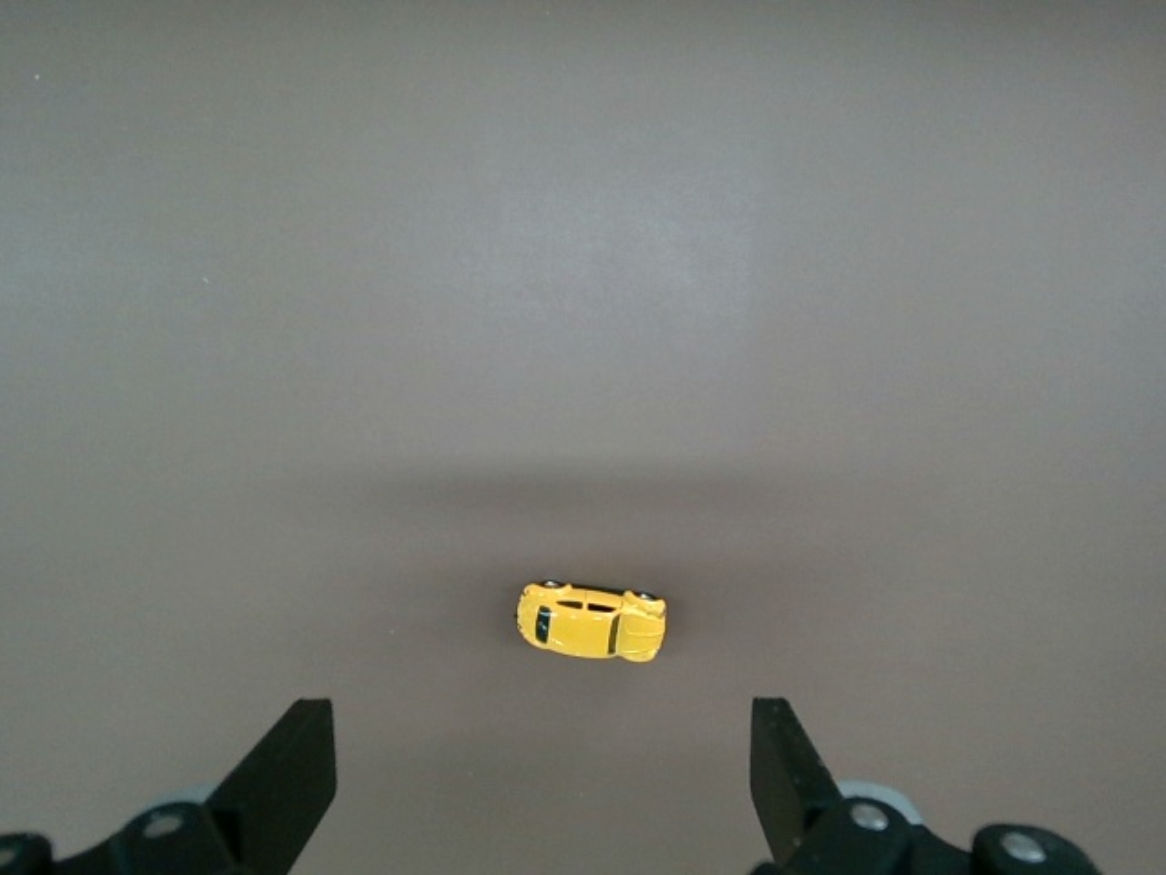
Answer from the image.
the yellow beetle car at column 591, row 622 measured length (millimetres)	108
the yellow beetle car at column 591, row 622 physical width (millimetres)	49
